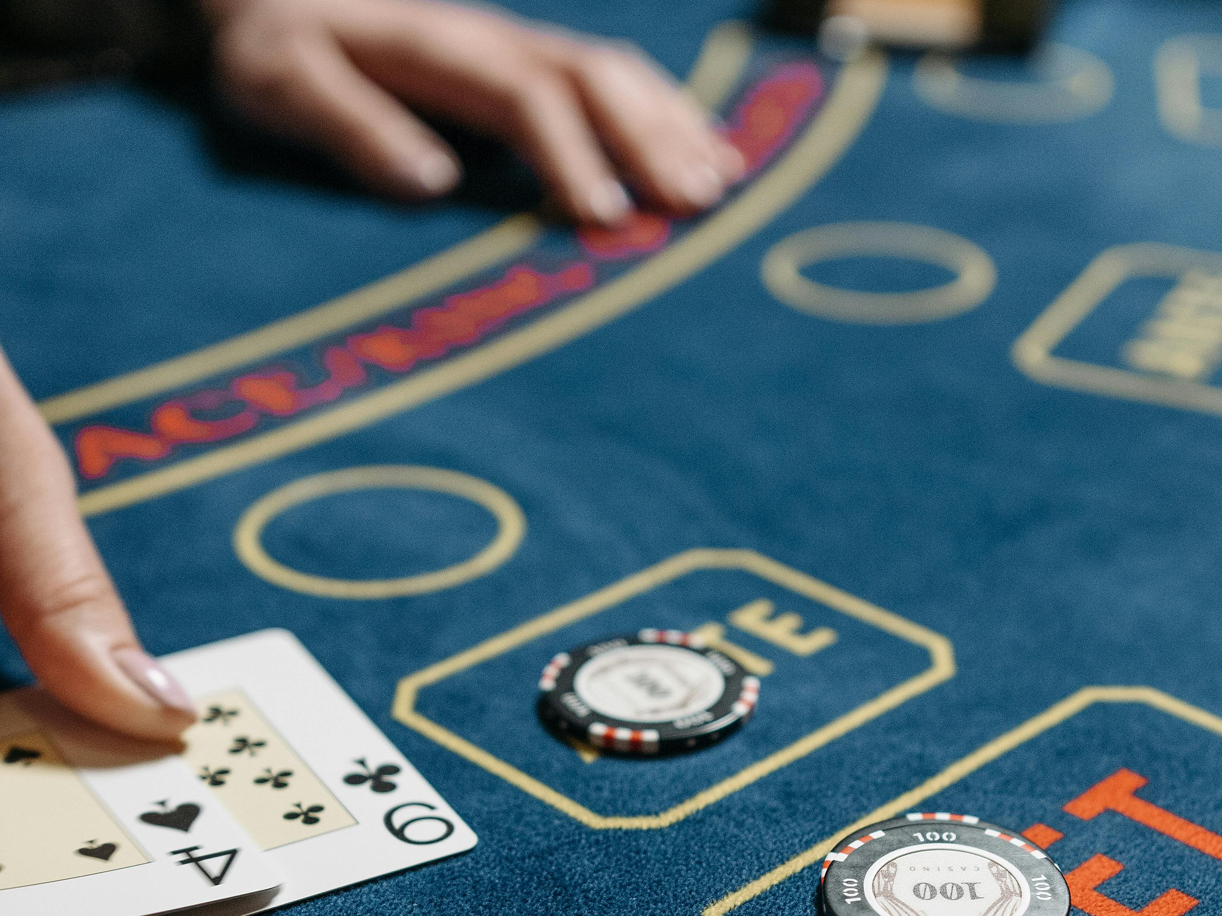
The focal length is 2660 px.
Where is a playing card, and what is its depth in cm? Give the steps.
Pixel: (297, 777)
Edge pixels: (179, 654), (392, 871)
Apparent span = √((392 - 179)² + (871 - 654)²) = 304 px
True span ≈ 5.1 cm
Depth = focal length × true span / apparent span = 2660 × 5.1 / 304 = 44.6 cm
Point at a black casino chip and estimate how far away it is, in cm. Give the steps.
Pixel: (943, 896)
Edge pixels: (822, 881), (1070, 906)
Apparent span = √((1070 - 822)² + (906 - 881)²) = 249 px
True span ≈ 3.9 cm
Depth = focal length × true span / apparent span = 2660 × 3.9 / 249 = 41.7 cm
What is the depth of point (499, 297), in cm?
60.4
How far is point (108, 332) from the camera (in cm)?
58.8
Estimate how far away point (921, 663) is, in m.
0.47
